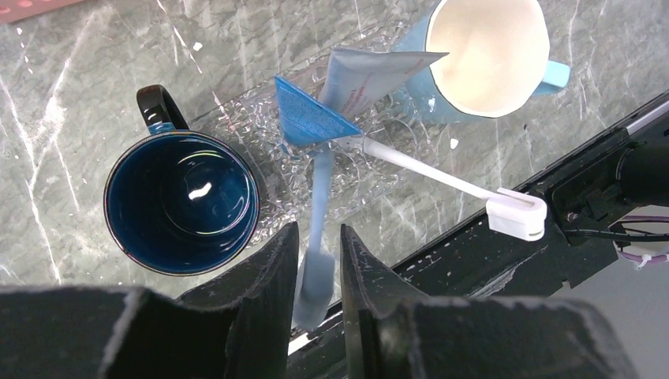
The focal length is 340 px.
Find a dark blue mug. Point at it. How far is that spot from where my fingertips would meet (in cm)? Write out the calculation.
Where the fingertips would meet: at (319, 231), depth ≈ 14.9 cm
Dark blue mug: at (182, 197), depth ≈ 27.6 cm
Ahead = object depth − fingertip depth = 27.6 − 14.9 = 12.7 cm
Right of the fingertips ≈ -11.7 cm
Down from the fingertips ≈ -1.2 cm
Distance = √(ahead² + right² + down²) = √(12.7² + (-11.7)² + (-1.2)²) = 17.3 cm
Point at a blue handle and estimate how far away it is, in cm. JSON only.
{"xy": [556, 76], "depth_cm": 22.5}
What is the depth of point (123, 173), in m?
0.20
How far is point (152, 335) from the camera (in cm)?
3.7
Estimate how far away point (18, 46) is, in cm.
25.7
